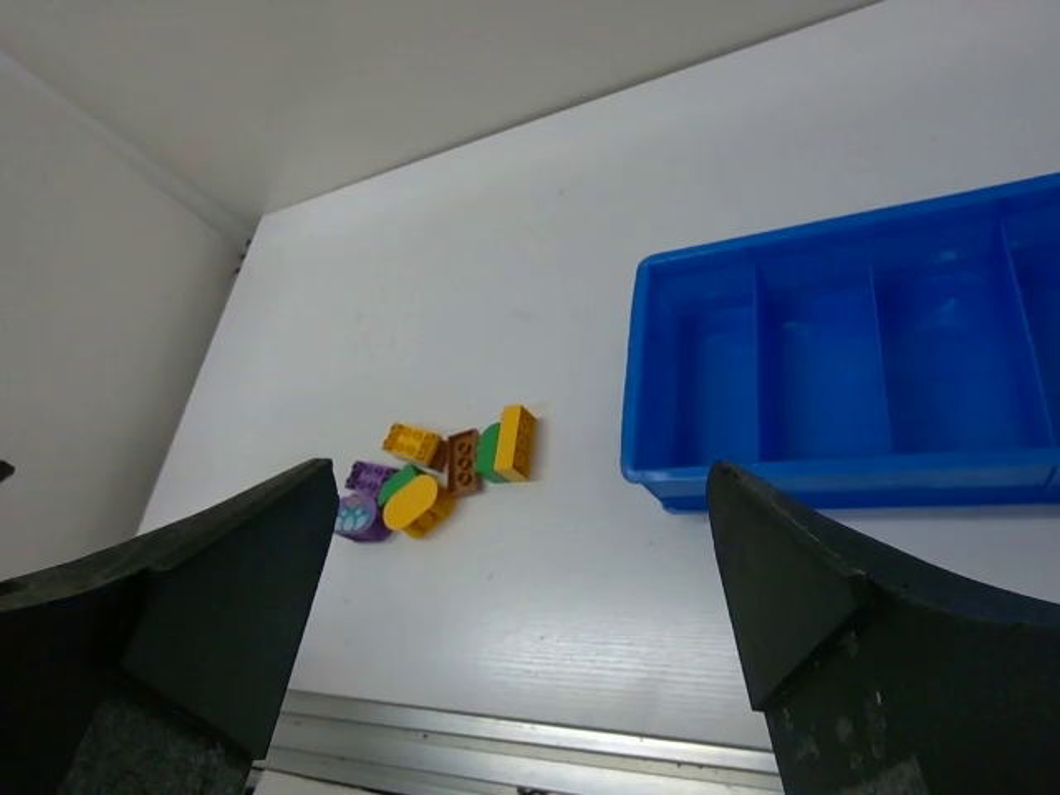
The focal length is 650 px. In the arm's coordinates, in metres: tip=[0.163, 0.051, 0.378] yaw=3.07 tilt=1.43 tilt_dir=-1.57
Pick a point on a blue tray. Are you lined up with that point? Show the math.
Blue tray: pixel (867, 356)
Going straight down, the gripper lands at: (798, 673)
Error right in the picture: about 0.092 m
Error up in the picture: about 0.219 m
Picture right, in the arm's axes = (cos(yaw), sin(yaw)) = (cos(3.07), sin(3.07)) = (-0.997, 0.072)
Picture up, in the arm's axes = (-sin(yaw), cos(yaw)) = (-0.072, -0.997)
Move = error right * picture right + error up * picture up = 0.092 * (-0.997, 0.072) + 0.219 * (-0.072, -0.997) = (-0.107, -0.212) m
Goal = tip + move = (0.163, 0.051) + (-0.107, -0.212) = (0.056, -0.161) m
Length of the move = sqrt((-0.107)^2 + (-0.212)^2) = 0.237 m
Lined up (within 0.02 m)? 0.237 >= 0.02, so no
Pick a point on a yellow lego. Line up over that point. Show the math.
Yellow lego: pixel (514, 459)
Going straight down, the gripper lands at: (798, 673)
Error right in the picture: about -0.204 m
Error up in the picture: about 0.185 m
Picture right, in the arm's axes = (cos(yaw), sin(yaw)) = (cos(3.07), sin(3.07)) = (-0.997, 0.072)
Picture up, in the arm's axes = (-sin(yaw), cos(yaw)) = (-0.072, -0.997)
Move = error right * picture right + error up * picture up = -0.204 * (-0.997, 0.072) + 0.185 * (-0.072, -0.997) = (0.190, -0.199) m
Goal = tip + move = (0.163, 0.051) + (0.190, -0.199) = (0.353, -0.148) m
Length of the move = sqrt(0.190^2 + (-0.199)^2) = 0.275 m
Lined up before the move (within 0.02 m)? 0.275 >= 0.02, so no
